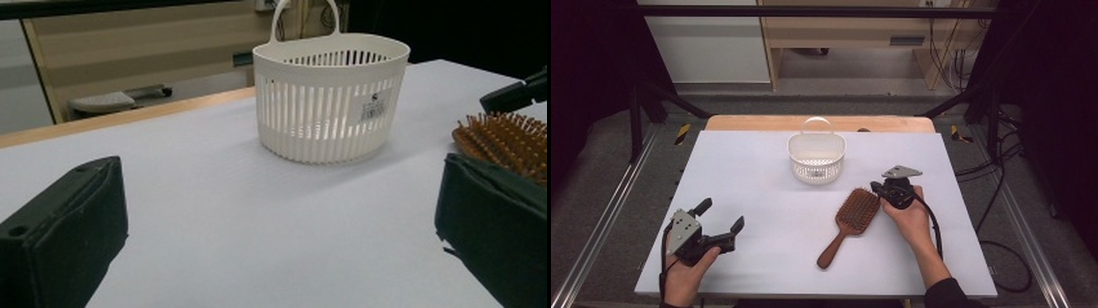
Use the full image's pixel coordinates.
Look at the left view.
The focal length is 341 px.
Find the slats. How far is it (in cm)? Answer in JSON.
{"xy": [330, 94], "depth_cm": 29.8}
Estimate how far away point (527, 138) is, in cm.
31.0
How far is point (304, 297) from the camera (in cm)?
20.6
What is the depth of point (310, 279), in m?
0.219
